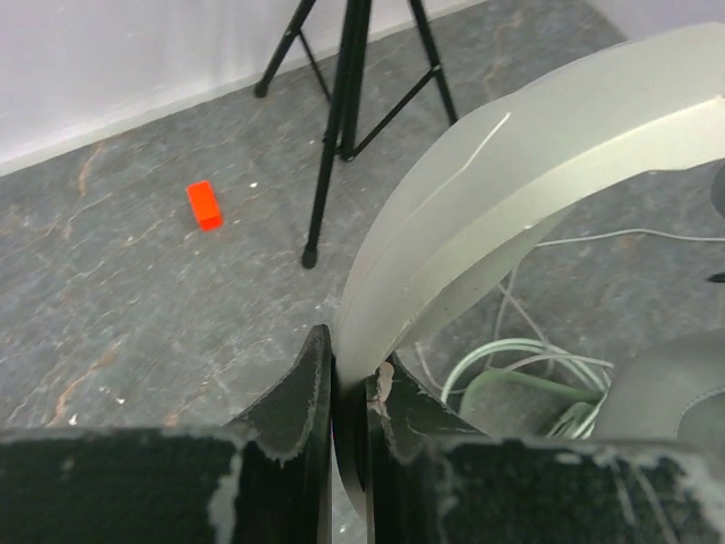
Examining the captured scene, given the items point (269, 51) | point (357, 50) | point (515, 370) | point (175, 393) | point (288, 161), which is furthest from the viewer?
point (269, 51)

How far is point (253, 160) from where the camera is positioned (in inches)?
24.53

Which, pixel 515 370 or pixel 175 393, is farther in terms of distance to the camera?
pixel 515 370

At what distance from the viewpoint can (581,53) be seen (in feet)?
2.470

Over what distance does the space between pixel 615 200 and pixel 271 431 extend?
68.2cm

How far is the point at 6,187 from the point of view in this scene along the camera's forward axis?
1.896 feet

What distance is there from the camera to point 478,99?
0.696 m

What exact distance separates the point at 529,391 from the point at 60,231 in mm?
563

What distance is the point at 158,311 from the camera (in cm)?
53.5

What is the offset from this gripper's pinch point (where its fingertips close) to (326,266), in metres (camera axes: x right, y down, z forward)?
(-0.038, -0.025, 0.424)

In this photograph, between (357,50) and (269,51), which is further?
(269,51)

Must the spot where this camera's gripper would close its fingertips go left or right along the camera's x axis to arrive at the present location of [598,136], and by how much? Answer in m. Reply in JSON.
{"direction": "right", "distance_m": 0.040}

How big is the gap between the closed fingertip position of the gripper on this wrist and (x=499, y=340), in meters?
0.409

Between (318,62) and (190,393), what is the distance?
48.2 centimetres

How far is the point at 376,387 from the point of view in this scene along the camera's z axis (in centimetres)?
9.7

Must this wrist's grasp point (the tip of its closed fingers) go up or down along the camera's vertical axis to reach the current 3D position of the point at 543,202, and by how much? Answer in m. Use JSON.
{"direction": "up", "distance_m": 0.030}

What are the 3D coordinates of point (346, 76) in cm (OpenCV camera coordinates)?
(-1.5, -17.0, 42.5)

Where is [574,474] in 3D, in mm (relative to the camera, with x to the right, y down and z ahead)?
(14, 13, 32)

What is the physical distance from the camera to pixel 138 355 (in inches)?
20.25

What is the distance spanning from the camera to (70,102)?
1.911 ft

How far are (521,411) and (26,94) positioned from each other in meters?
0.657

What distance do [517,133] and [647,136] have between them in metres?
0.022

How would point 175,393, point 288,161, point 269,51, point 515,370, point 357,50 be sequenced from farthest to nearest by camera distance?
point 269,51, point 288,161, point 515,370, point 175,393, point 357,50

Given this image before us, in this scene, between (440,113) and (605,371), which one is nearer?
(605,371)

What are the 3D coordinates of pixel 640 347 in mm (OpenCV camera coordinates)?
(323, 87, 568)

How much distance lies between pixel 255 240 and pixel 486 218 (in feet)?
1.702

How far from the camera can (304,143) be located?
0.641 meters
